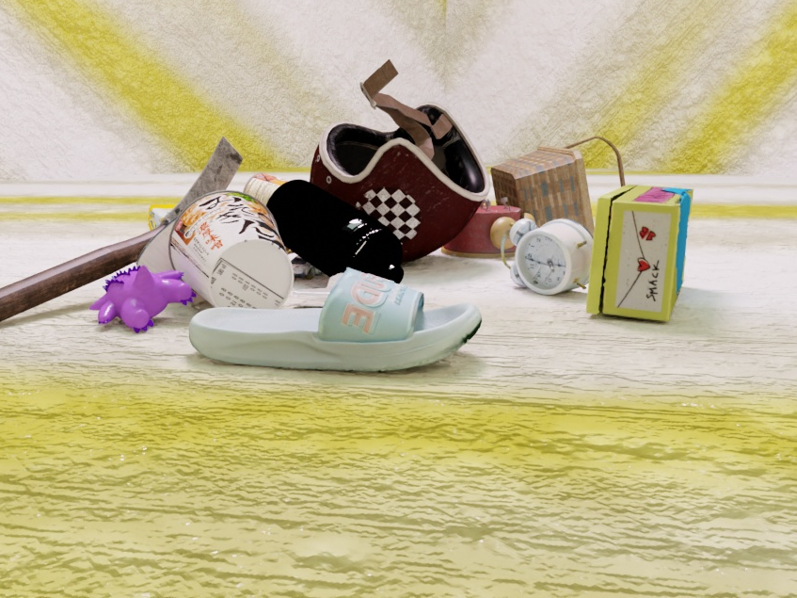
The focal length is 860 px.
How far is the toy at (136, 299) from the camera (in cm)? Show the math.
Opposite edges: (99, 324), (180, 272)
True span across the line of sight ≈ 9.6 cm
Apparent span = sqrt((180 - 99)^2 + (324 - 272)^2) = 96 px
Depth = focal length * true span / apparent span = 860 * 9.6 / 96 = 86.0 cm
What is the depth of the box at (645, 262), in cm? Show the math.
Opposite edges: (648, 186), (633, 319)
True span across the line of sight ≈ 14.3 cm
Apparent span = sqrt((648 - 633)^2 + (319 - 186)^2) = 134 px
Depth = focal length * true span / apparent span = 860 * 14.3 / 134 = 91.8 cm
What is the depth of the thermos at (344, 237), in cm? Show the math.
Opposite edges: (268, 199), (402, 278)
True span across the line of sight ≈ 18.5 cm
Apparent span = sqrt((402 - 268)^2 + (278 - 199)^2) = 156 px
Depth = focal length * true span / apparent span = 860 * 18.5 / 156 = 102.0 cm
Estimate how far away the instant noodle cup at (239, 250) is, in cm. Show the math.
Opposite edges: (170, 260), (291, 260)
True span across the line of sight ≈ 12.4 cm
Apparent span = 291 - 170 = 121 px
Depth = focal length * true span / apparent span = 860 * 12.4 / 121 = 88.1 cm
